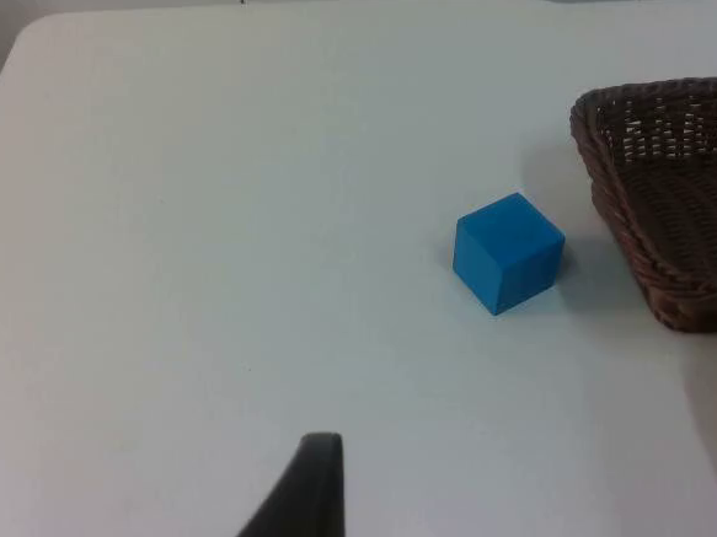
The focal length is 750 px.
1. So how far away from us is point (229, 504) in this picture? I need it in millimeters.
409 mm.
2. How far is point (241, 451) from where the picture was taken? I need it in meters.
0.429 m.
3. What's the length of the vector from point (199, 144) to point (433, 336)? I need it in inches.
10.4 in.
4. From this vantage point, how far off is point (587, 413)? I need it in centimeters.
43.7 cm.
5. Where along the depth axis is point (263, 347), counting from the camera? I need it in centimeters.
47.6 cm.
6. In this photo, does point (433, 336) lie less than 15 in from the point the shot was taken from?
No.
